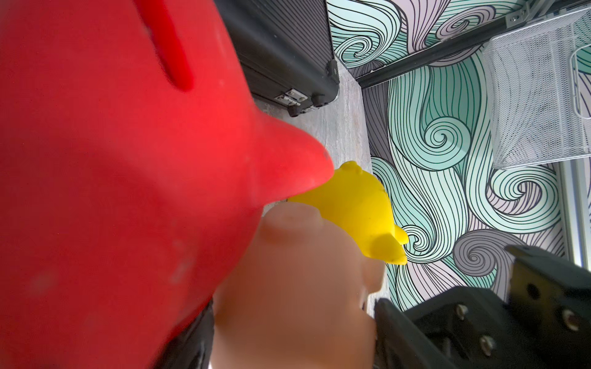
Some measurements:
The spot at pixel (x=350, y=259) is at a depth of 11.0 cm.
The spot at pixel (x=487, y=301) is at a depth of 12.2 cm.
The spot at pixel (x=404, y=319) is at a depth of 7.7 cm.
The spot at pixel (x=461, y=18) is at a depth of 49.9 cm.
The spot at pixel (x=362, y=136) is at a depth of 60.5 cm.
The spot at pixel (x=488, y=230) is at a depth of 58.2 cm.
